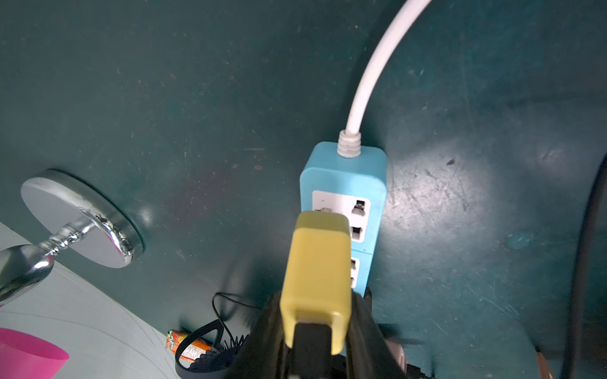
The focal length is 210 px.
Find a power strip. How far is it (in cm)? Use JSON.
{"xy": [342, 184], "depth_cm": 10.9}
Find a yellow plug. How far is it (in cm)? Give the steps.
Position in the image: (317, 292)
Edge pixels: (285, 275), (350, 286)
Size in the image = √((350 - 285)² + (286 - 275)²) = 66 px
Actual size ≈ 2.3 cm
Depth = focal length · actual size / size in the image = 210 · 2.3 / 66 = 7.3 cm
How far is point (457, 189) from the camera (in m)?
0.132
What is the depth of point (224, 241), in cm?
23.3
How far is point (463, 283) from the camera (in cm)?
17.0
